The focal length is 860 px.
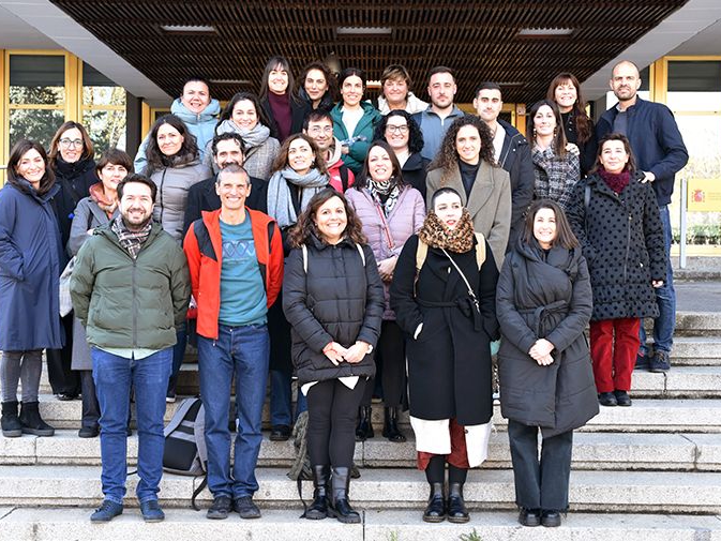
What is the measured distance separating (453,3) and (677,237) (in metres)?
7.37

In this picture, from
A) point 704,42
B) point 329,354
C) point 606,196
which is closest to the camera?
point 329,354

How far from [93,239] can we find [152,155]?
0.88 meters

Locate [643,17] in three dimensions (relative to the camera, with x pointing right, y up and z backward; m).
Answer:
(3.79, 3.39, -11.56)

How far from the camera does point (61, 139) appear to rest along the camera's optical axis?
5.60 m

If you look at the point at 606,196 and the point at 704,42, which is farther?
the point at 704,42

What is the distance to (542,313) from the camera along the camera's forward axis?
4.58 m

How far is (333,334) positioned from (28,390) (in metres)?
2.04

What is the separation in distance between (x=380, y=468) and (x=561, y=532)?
45.2 inches

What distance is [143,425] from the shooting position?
15.2 feet

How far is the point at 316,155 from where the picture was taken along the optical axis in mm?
5071

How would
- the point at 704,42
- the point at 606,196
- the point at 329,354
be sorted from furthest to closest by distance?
1. the point at 704,42
2. the point at 606,196
3. the point at 329,354

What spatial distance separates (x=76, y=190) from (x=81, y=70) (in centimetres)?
1231

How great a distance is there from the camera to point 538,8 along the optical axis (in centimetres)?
1114

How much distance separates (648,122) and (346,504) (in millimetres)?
3359

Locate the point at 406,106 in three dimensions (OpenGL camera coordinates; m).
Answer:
(0.33, 1.17, -6.14)

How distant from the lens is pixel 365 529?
15.0ft

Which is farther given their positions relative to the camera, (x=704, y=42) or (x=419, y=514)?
(x=704, y=42)

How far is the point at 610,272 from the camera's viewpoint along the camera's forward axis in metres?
5.35

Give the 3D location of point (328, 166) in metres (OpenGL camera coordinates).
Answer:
(-0.20, 0.65, -5.33)

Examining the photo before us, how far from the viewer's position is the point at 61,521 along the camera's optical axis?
15.2ft

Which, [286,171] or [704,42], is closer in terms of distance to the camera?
[286,171]

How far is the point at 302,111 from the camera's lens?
19.4 ft
